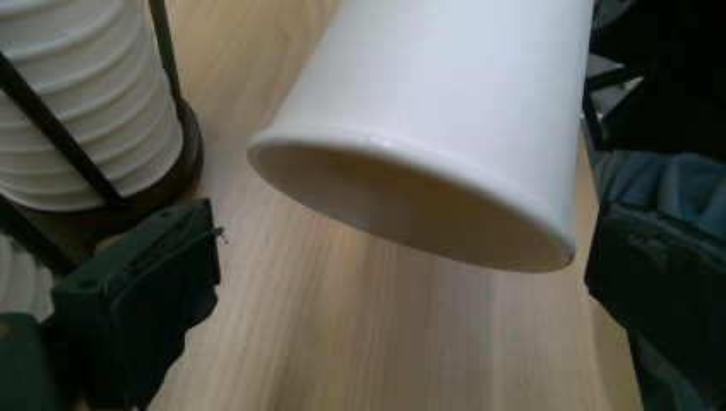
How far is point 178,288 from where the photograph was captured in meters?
0.068

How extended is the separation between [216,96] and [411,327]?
0.187 meters

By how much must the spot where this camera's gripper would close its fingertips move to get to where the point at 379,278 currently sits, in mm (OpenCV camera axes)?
(-1, 37, 87)

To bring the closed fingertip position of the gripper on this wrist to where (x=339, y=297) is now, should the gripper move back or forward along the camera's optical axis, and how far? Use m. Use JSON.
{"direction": "forward", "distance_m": 0.078}

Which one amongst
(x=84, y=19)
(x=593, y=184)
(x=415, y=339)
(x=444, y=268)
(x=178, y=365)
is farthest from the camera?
(x=593, y=184)

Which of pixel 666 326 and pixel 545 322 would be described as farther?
pixel 545 322

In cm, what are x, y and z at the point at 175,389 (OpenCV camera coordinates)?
(-7.9, 7.7, 15.5)

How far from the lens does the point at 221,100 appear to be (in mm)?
242

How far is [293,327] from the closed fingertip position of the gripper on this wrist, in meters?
0.097

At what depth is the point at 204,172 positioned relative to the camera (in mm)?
211

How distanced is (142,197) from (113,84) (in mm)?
63

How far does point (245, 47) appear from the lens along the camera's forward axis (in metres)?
0.272

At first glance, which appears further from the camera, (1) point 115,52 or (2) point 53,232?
(2) point 53,232

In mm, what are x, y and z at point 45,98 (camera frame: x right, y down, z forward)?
(-106, -36, 122)

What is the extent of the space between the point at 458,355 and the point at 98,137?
18.8cm

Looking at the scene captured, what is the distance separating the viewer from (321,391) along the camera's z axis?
0.165 meters

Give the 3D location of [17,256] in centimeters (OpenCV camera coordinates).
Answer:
(-11.6, 1.7, 12.4)

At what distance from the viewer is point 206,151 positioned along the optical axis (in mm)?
219

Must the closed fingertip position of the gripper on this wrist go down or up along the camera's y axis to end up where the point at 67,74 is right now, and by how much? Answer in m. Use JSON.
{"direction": "up", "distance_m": 0.046}

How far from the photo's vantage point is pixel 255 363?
0.166 m

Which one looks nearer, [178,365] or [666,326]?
[666,326]

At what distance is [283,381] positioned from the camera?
165 mm

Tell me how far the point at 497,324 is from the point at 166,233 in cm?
18.0

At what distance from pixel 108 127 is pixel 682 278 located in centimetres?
18.4

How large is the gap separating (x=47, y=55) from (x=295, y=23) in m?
0.213

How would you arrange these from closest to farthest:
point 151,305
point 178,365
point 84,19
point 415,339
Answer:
point 151,305 < point 84,19 < point 178,365 < point 415,339

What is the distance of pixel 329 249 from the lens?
0.662 ft
